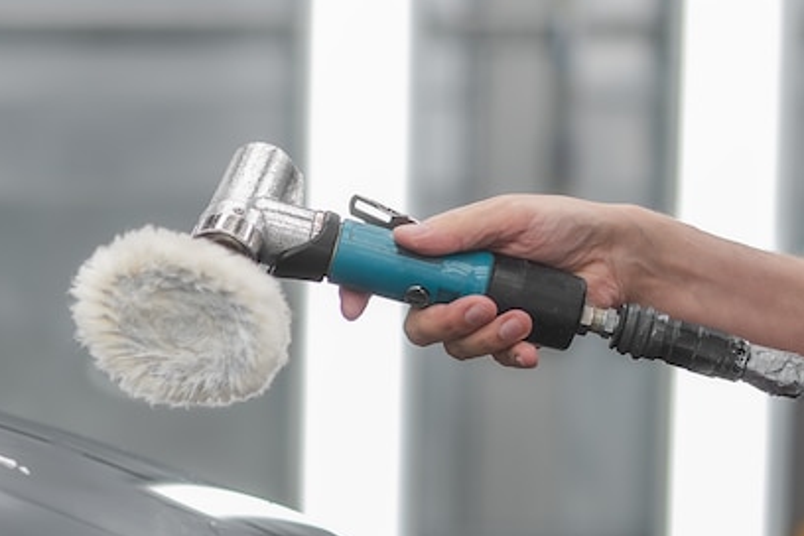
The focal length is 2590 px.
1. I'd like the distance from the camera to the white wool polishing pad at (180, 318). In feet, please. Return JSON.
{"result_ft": 4.6}
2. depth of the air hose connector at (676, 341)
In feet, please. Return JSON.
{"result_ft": 4.9}
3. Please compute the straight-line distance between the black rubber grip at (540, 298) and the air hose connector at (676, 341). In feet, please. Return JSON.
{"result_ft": 0.3}
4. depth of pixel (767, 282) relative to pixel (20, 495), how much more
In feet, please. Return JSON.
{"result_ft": 0.7}
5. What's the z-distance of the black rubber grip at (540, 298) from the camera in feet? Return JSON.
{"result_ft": 4.8}
